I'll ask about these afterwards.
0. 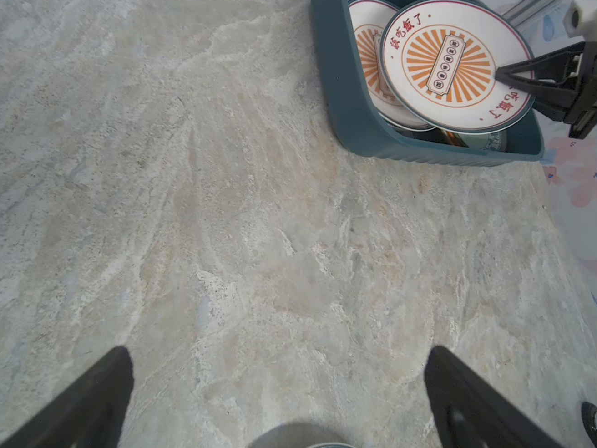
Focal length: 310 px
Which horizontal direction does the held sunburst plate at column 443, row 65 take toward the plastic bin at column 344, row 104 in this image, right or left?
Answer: Left
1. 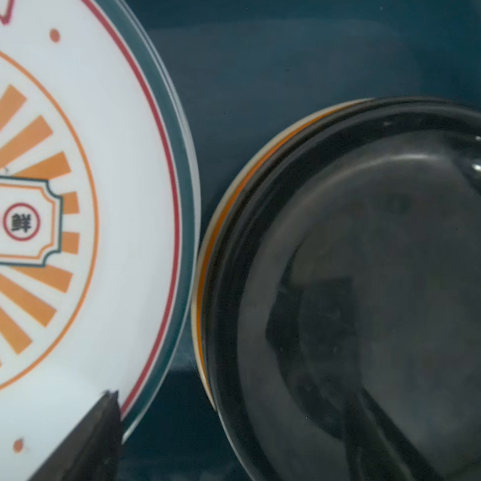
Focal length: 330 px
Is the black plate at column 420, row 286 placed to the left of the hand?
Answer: No
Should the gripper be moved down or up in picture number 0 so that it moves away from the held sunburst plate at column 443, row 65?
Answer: Down
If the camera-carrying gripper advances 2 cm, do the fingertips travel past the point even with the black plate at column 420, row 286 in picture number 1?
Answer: No
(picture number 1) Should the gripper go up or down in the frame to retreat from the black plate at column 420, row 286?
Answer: Down
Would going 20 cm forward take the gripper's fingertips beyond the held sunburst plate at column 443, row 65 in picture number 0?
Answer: No
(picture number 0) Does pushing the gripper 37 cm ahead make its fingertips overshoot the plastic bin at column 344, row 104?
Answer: Yes
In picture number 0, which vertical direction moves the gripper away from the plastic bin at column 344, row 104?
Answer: Down
